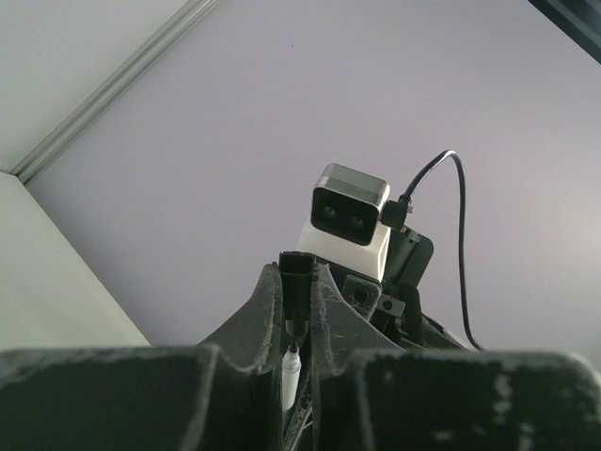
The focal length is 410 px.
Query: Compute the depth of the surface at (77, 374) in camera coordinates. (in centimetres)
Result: 3cm
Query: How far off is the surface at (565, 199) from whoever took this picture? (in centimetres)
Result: 70cm
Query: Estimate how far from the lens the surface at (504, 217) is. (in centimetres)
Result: 71cm
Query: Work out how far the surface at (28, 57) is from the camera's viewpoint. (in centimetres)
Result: 63cm
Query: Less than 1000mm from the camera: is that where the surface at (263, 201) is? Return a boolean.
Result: true
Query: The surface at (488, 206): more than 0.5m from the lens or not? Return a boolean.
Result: true
